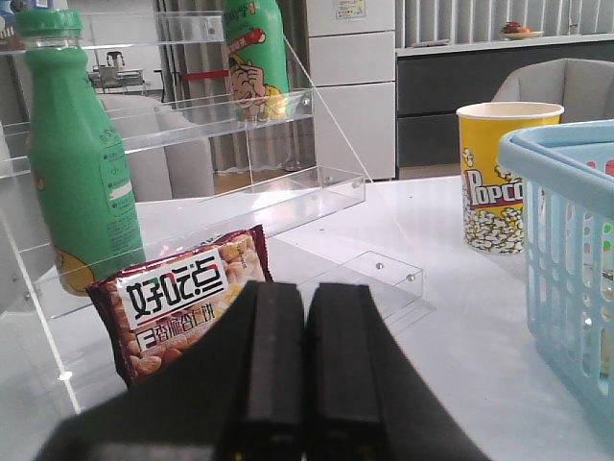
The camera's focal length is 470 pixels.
Distance from camera to the grey armchair at x=561, y=82 minus distance to the surface at x=297, y=256: what is it?
943 mm.

Report the depth difference of the surface at x=328, y=39 with respect to the surface at x=588, y=283.
3022 mm.

So how far away from us is the surface at x=441, y=360 in this picture?
415 mm.

In terms of depth, which comes first from the camera: the surface at x=413, y=321 or the surface at x=421, y=255?
The surface at x=413, y=321.

What's the z-distance of the surface at x=76, y=376 from the camera?
434 mm.

